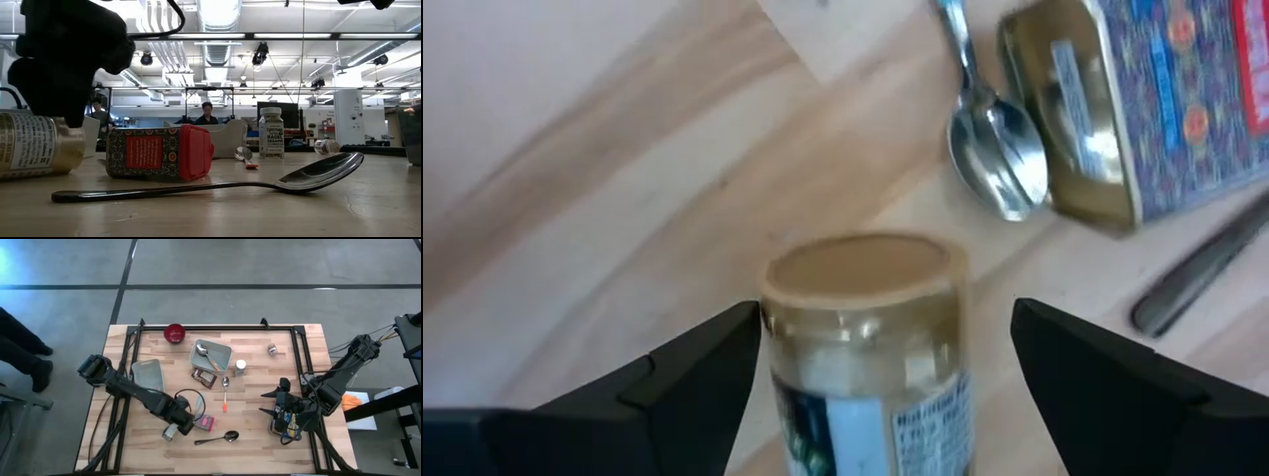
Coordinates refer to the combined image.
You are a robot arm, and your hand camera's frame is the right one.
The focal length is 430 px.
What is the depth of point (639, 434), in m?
0.056
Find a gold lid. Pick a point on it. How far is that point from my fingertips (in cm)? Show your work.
Where the fingertips would meet: at (889, 316), depth ≈ 11.0 cm
Gold lid: at (866, 345), depth ≈ 9.4 cm
Ahead = object depth - fingertip depth = 9.4 - 11.0 = -1.6 cm
Right of the fingertips ≈ -0.6 cm
Down from the fingertips ≈ 0.4 cm
Distance = √(ahead² + right² + down²) = √((-1.6)² + (-0.6)² + 0.4²) = 1.8 cm
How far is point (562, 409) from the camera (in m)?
0.056
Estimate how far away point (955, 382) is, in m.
0.105
